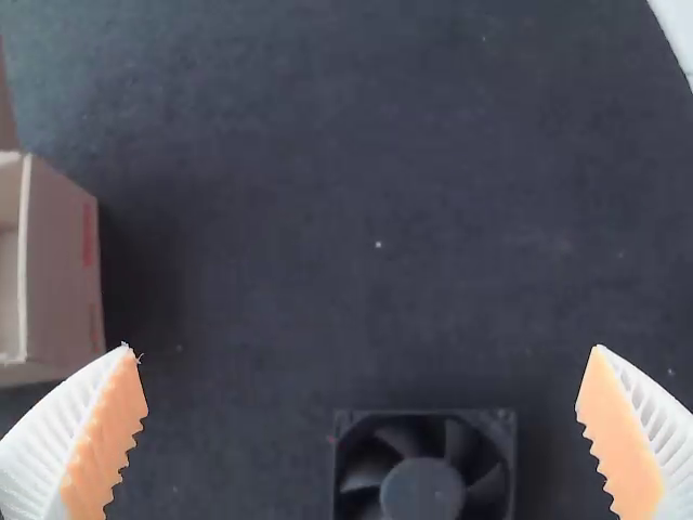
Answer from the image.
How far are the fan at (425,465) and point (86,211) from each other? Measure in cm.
26.4 centimeters.

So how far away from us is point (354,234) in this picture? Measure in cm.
35.2 centimeters.

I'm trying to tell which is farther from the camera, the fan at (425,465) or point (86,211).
Point (86,211).

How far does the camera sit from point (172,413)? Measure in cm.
34.0 centimeters.

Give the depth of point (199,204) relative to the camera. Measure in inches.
14.7 inches.

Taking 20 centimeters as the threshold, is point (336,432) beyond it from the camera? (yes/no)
Yes.

